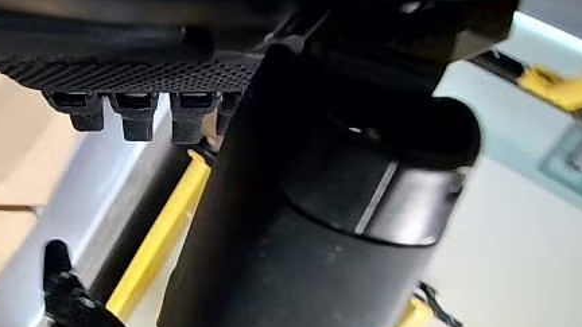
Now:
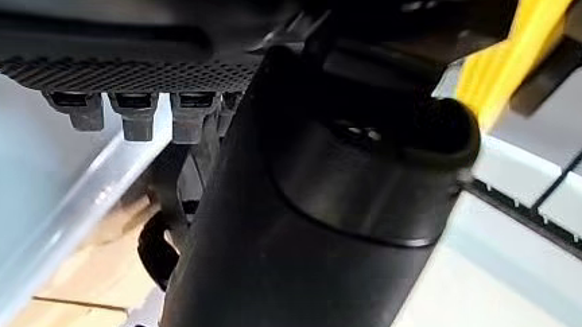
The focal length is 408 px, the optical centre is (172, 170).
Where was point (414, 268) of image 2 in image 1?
on the gripper
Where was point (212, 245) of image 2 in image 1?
on the gripper
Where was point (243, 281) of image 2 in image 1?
on the gripper
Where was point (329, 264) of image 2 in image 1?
on the gripper
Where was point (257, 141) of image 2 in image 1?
on the gripper
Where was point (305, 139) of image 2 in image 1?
on the gripper
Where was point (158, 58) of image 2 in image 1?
on the gripper
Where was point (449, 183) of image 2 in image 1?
on the gripper
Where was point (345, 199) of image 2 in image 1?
on the gripper
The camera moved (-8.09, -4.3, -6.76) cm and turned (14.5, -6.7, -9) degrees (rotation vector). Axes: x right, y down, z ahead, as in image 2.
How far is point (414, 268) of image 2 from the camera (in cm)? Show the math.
Match in image 1: it moves with the camera, so can't triangulate
Depth by eye ≈ 6.5 cm
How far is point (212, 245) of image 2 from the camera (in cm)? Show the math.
Match in image 1: it moves with the camera, so can't triangulate
Depth by eye ≈ 7.9 cm
